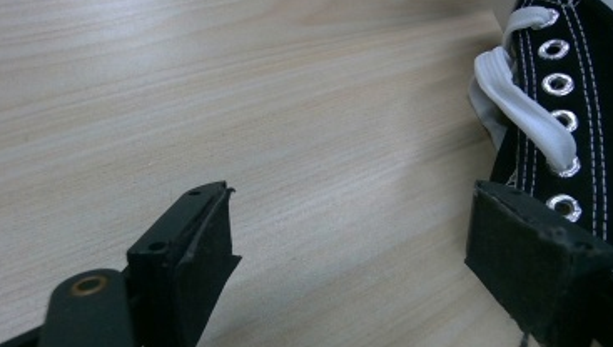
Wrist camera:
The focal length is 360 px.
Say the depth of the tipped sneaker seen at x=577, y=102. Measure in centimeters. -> Somewhere near 12.5 cm.
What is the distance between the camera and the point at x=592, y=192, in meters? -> I'd estimate 0.116 m.
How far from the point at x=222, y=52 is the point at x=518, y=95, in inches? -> They're about 5.4 in apart.
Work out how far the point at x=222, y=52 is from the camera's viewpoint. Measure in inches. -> Approximately 7.4 in.
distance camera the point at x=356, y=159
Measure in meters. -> It's about 0.168 m away.
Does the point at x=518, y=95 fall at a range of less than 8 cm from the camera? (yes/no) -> No.
